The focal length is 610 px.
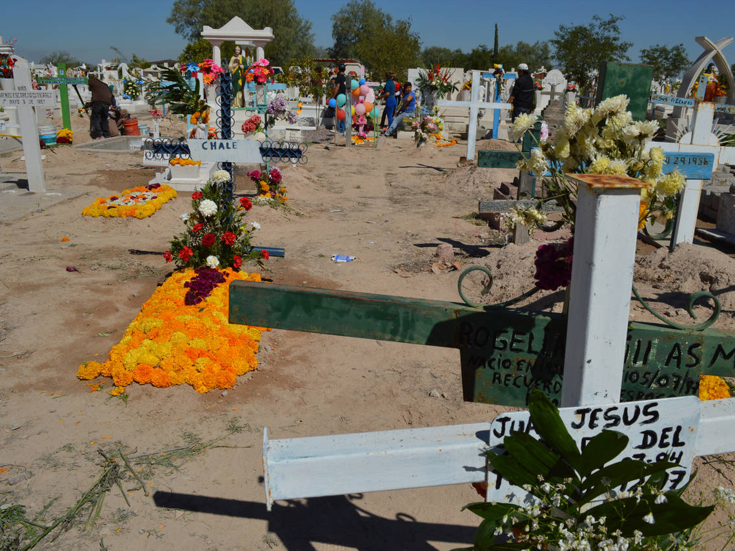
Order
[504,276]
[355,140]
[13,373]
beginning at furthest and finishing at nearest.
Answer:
[355,140] → [504,276] → [13,373]

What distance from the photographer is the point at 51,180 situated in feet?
38.3

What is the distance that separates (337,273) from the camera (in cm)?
681

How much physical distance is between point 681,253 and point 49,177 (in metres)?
11.2

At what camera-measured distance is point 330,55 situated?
229 feet

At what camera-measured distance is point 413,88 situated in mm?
28498

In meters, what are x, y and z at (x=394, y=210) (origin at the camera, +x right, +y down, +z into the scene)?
(0.47, -1.13, 10.52)

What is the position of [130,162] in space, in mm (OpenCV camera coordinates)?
(-5307, -2524, 13636)

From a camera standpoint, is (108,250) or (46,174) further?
(46,174)

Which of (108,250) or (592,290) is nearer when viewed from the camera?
(592,290)

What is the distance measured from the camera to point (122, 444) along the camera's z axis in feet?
11.9

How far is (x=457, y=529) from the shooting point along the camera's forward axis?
2.91m

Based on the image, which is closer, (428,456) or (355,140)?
(428,456)

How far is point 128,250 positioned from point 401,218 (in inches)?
167

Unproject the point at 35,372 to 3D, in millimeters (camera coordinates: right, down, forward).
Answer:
(-2460, 719, 4505)

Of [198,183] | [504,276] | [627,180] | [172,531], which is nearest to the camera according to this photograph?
[627,180]

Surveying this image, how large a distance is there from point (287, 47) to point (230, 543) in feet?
186

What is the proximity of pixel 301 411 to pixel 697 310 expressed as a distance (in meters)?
3.30

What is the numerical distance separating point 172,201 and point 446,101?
24.2 feet

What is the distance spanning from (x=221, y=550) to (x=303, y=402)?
1.49 metres

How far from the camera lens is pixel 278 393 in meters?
4.33

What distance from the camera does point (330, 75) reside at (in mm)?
25860

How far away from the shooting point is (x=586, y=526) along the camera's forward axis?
4.43ft
